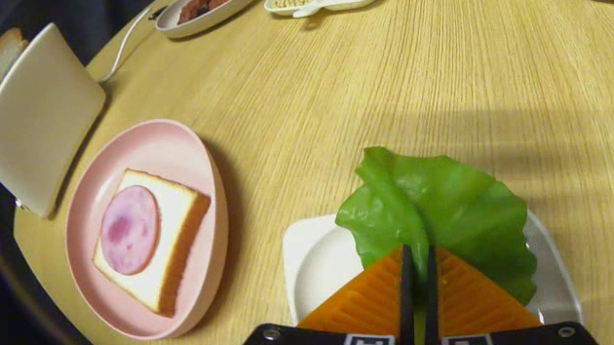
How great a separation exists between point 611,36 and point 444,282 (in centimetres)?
29.3

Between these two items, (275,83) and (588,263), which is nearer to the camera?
(588,263)

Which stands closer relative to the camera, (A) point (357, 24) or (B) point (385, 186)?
(B) point (385, 186)

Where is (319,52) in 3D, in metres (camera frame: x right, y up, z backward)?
(0.006, 0.128, -0.282)

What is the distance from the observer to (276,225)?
8.30 inches

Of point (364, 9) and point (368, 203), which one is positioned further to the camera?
point (364, 9)

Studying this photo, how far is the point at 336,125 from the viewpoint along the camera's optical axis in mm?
232

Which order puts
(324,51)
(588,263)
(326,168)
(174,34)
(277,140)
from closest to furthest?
(588,263) → (326,168) → (277,140) → (324,51) → (174,34)

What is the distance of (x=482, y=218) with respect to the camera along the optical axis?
0.131 m

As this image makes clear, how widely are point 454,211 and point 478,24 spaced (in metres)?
0.215

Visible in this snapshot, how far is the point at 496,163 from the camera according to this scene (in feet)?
0.559

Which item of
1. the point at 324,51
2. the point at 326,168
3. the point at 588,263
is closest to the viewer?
the point at 588,263

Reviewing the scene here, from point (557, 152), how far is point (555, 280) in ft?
0.314

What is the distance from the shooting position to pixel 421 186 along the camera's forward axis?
0.145m

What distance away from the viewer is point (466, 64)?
0.699 feet

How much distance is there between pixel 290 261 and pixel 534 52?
25.6cm

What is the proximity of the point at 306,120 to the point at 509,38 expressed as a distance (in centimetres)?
19.2

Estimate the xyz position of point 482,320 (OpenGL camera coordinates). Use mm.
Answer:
(49, -57, -80)

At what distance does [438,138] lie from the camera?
0.637 ft

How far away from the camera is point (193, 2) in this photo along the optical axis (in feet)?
1.415

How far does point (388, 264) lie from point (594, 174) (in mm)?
144

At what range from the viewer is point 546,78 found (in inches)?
7.01

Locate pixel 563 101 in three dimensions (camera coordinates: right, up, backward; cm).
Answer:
(17.7, 5.3, -16.5)
